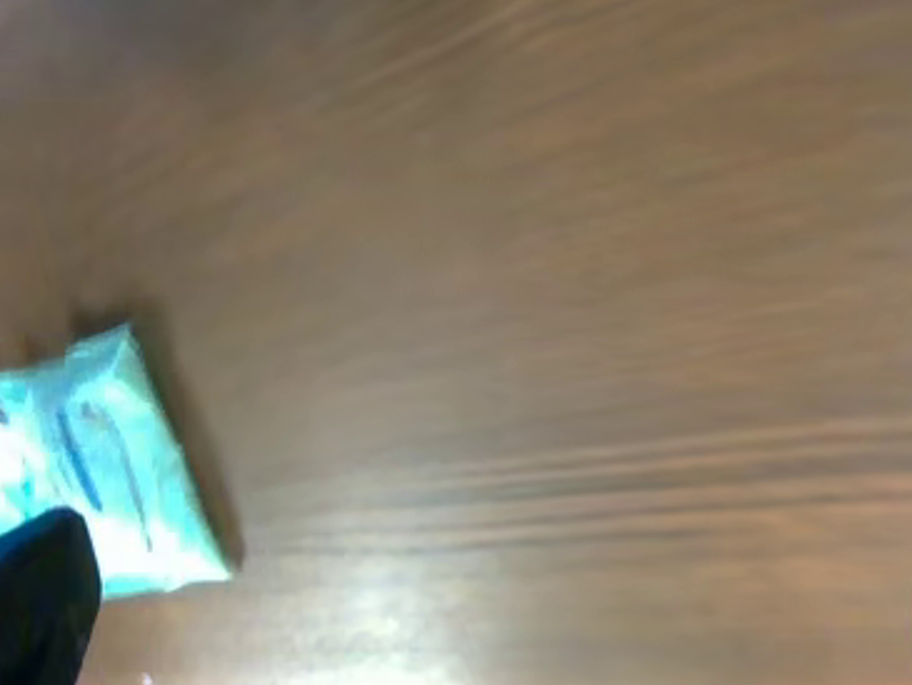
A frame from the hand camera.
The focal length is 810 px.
gripper lateral delta to the crinkled teal pack at (x=73, y=448) - 18.5 cm left
the crinkled teal pack at (x=73, y=448) depth value - 34.9 cm
